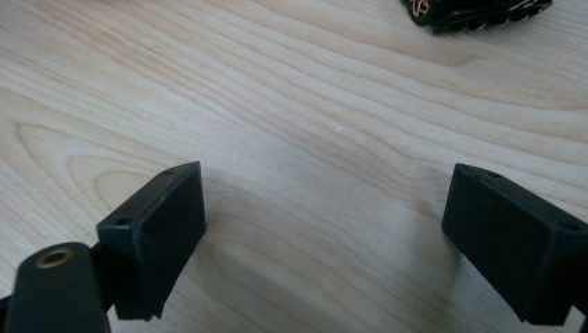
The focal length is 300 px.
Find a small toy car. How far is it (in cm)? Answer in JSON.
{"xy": [452, 15], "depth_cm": 13.5}
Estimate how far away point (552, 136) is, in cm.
11.7
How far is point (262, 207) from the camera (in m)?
0.10
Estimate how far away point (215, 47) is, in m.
0.14
